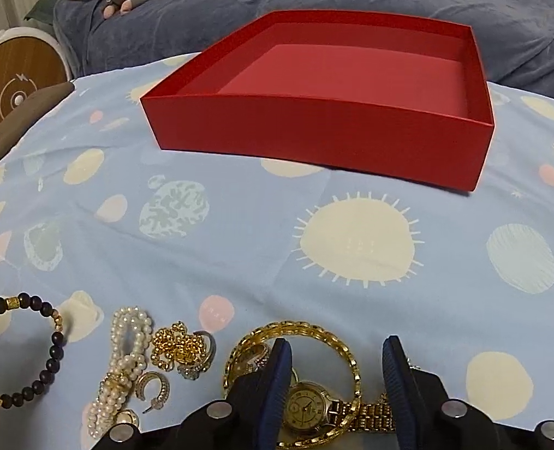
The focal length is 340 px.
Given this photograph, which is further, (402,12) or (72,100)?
(402,12)

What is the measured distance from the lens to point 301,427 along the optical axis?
11.1cm

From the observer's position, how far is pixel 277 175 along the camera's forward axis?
217mm

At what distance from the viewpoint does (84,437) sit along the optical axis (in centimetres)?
12.2

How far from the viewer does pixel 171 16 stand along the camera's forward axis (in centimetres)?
80.5

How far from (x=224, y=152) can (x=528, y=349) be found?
227 mm

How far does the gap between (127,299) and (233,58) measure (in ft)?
0.87

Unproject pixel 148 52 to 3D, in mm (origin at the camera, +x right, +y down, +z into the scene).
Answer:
(-410, -529, 880)

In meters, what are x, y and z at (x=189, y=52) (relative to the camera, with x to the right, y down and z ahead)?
(-0.262, -0.487, 0.840)

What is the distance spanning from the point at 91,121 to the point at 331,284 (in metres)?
0.34

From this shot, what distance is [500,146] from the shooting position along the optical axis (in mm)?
210

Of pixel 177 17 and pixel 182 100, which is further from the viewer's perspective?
pixel 177 17

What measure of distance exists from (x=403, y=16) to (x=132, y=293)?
14.56 inches

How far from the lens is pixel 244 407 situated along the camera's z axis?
80mm

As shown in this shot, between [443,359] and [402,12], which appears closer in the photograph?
[443,359]

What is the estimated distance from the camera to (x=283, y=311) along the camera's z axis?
15.3 centimetres

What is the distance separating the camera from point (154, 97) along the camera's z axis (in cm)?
22.3

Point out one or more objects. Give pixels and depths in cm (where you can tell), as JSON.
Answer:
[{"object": "gold watch", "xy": [306, 407], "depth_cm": 11.5}, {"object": "red box", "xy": [324, 129], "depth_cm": 19.2}, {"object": "blue planet-print cloth", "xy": [389, 287], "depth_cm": 15.2}, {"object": "small crescent earring", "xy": [155, 388], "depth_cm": 13.7}, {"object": "pearl strand", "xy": [125, 374]}, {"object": "gold bangle", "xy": [354, 369]}]
